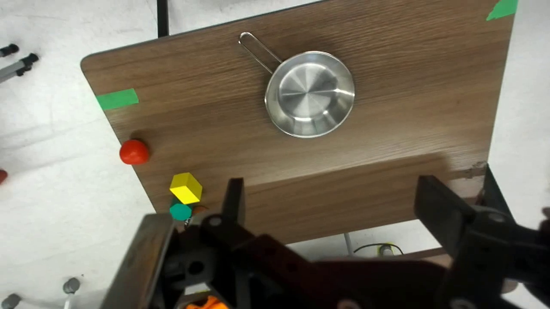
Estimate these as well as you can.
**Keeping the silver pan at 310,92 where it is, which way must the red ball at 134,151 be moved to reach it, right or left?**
right

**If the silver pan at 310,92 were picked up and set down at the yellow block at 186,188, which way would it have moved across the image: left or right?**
left

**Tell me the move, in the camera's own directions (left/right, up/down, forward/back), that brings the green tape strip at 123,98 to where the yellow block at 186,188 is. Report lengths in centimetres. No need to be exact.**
right: 8, down: 14, forward: 4

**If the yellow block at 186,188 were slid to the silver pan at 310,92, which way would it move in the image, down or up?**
up

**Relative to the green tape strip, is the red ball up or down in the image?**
down

